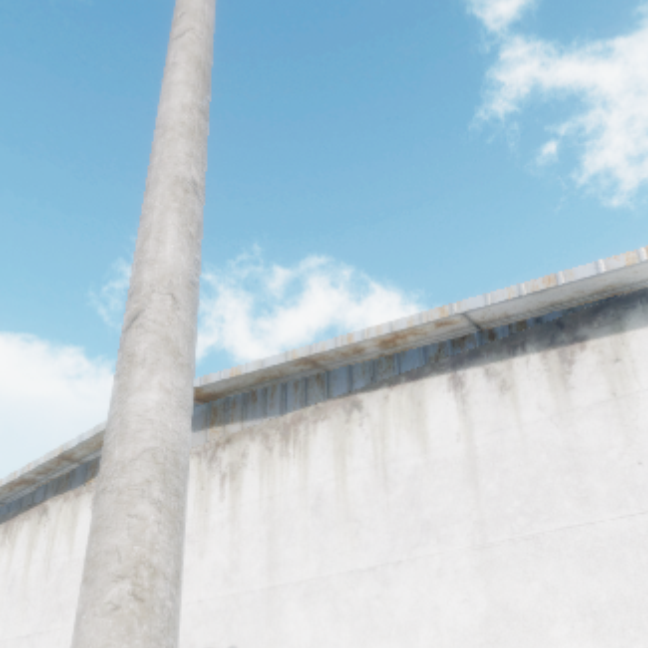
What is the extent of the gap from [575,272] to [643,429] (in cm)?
204

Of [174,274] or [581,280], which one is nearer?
[174,274]

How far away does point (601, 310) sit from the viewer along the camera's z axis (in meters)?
7.68

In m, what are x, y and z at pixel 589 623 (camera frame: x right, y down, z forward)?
(2.84, 3.23, 6.20)

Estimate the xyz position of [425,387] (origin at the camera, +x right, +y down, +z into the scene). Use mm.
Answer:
(1477, 950, 8925)

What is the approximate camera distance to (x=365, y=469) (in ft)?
29.5

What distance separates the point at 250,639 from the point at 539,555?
15.1 ft

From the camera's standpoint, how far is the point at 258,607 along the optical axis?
920 cm

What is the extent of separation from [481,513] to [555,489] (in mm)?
995

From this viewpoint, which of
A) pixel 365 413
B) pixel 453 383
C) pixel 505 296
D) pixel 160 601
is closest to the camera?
pixel 160 601

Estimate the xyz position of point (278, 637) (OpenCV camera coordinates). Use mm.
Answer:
(-630, 4464, 8749)

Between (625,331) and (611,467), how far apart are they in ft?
5.55

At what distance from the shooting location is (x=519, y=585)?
6.86 m

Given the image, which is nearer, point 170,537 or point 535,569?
point 170,537

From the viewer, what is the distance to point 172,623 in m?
2.65

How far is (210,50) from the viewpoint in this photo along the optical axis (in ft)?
14.9

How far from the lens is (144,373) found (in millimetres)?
3120

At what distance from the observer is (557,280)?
759 centimetres

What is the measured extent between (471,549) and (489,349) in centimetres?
268

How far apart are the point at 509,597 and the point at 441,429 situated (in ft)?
7.85

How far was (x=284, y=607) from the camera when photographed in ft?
29.2

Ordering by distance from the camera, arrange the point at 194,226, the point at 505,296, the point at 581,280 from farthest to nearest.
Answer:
1. the point at 505,296
2. the point at 581,280
3. the point at 194,226

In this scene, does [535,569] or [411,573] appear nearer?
[535,569]
